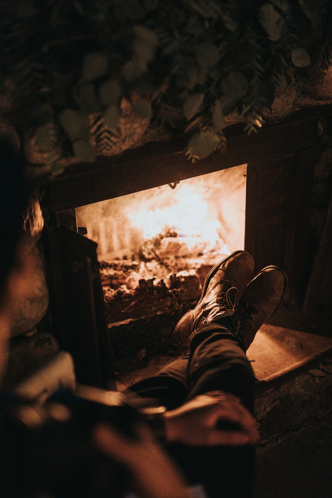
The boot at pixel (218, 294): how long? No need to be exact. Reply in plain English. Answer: About 0.3 m, I think.
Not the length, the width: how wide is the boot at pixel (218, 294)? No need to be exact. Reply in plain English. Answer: The boot at pixel (218, 294): about 0.1 m.
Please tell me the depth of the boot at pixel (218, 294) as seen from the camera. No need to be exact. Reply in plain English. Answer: Looks like 1.5 m.
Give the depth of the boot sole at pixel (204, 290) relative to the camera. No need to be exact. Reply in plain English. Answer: It's roughly 1.6 m from the lens.
